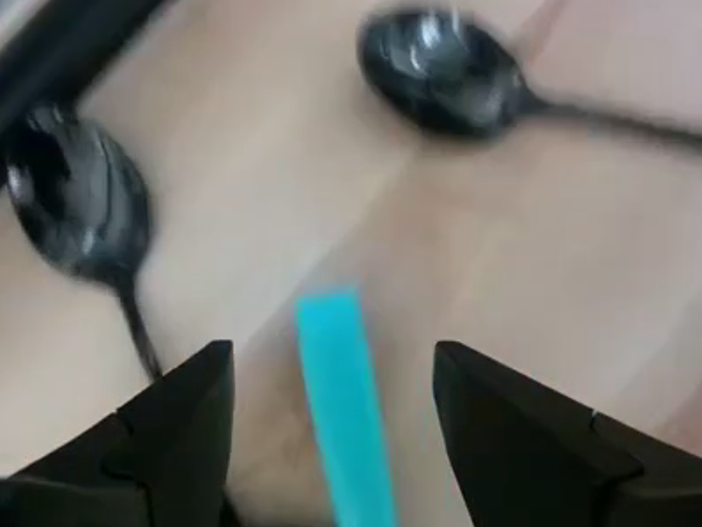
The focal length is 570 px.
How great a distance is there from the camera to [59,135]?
154 millimetres

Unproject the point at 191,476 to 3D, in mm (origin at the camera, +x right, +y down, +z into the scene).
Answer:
(-21, 28, 73)

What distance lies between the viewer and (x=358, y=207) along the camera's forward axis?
0.175 metres

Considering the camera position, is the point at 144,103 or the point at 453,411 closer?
the point at 453,411

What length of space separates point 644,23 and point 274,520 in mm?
186

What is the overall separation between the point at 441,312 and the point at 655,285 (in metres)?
0.061

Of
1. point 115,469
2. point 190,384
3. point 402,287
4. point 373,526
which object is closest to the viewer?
point 115,469

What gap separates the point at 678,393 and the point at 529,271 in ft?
0.170

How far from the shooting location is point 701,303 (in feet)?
0.572

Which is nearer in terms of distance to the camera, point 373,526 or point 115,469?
point 115,469

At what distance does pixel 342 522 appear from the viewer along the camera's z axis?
0.497 ft

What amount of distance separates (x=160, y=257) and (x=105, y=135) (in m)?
0.040

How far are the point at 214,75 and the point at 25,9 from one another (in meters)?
0.062

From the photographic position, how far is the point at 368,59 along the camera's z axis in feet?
0.529

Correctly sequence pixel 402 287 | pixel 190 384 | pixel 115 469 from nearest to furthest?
pixel 115 469 < pixel 190 384 < pixel 402 287

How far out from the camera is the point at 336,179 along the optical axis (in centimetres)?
17.6

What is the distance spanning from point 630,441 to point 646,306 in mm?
115

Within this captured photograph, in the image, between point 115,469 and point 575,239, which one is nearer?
point 115,469

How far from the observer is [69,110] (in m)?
0.175

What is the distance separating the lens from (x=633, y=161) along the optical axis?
0.180 m

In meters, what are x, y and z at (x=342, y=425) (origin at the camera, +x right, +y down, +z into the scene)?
(-0.003, 0.043, 0.154)

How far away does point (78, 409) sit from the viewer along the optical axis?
0.537 feet

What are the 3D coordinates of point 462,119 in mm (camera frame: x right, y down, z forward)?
(31, -41, 166)
